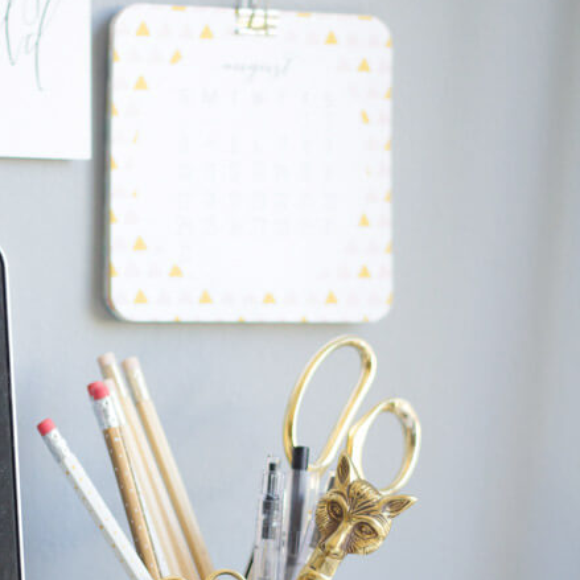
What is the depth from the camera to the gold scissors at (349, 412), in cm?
105.8
